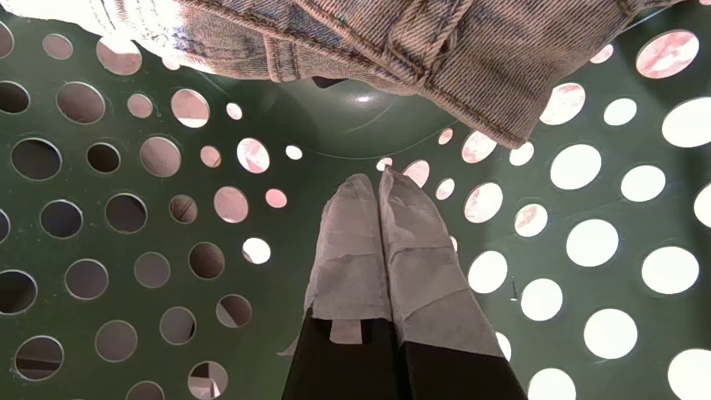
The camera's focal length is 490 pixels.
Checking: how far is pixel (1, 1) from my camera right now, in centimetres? about 17.2 centimetres
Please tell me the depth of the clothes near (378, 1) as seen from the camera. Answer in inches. about 4.1 inches
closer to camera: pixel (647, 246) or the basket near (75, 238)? pixel (647, 246)
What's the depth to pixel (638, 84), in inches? about 6.8 inches
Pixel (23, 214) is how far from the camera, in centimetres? about 16.7 centimetres
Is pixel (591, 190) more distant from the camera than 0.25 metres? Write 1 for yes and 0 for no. 0
